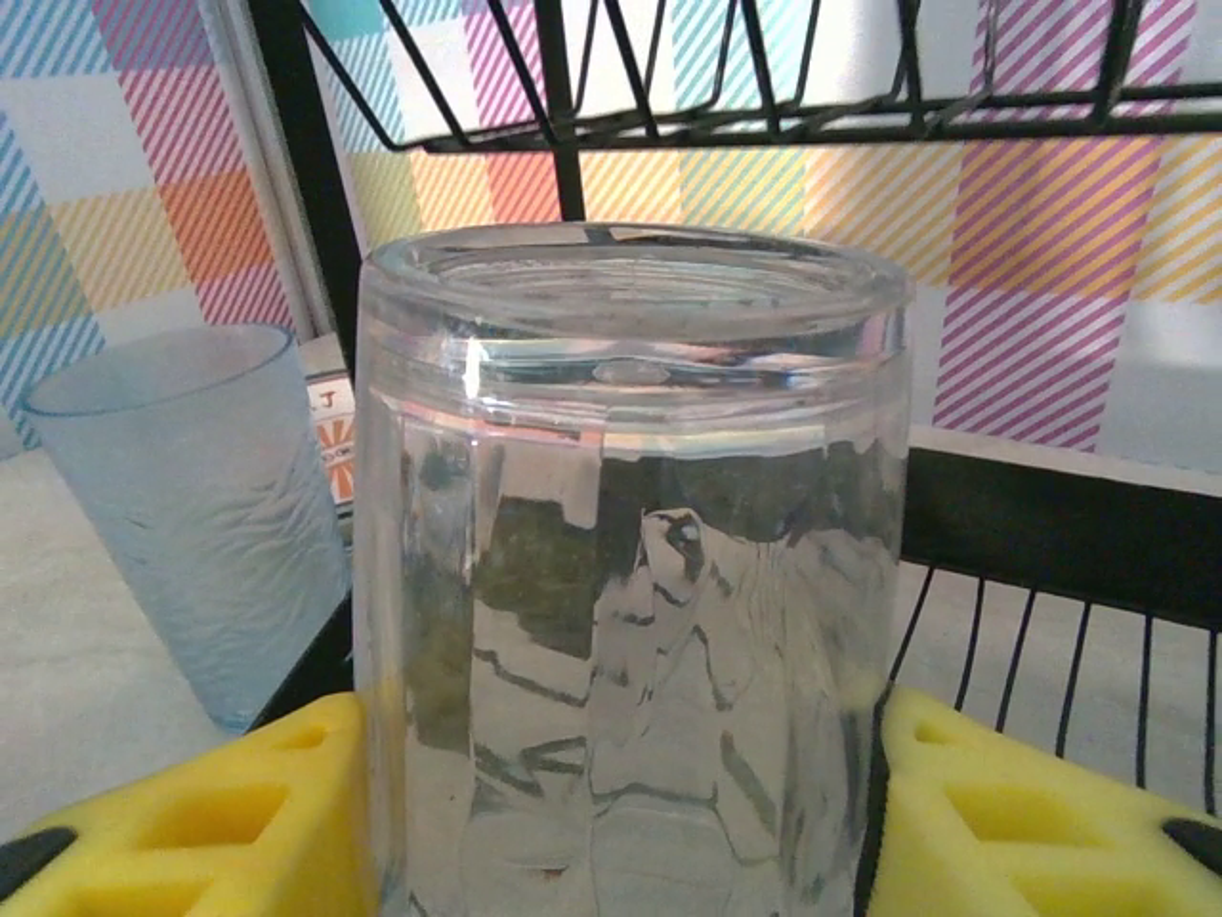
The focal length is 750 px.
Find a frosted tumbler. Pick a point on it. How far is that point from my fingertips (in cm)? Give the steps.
Where the fingertips would meet: at (614, 744), depth ≈ 9.3 cm
Frosted tumbler: at (180, 440), depth ≈ 22.0 cm
Ahead = object depth − fingertip depth = 22.0 − 9.3 = 12.7 cm
Right of the fingertips ≈ -12.6 cm
Down from the fingertips ≈ -4.1 cm
Straight-line distance = √(ahead² + right² + down²) = √(12.7² + (-12.6)² + (-4.1)²) = 18.4 cm
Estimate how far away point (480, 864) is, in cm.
7.8
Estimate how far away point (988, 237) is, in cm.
40.5
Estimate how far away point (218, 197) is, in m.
0.689
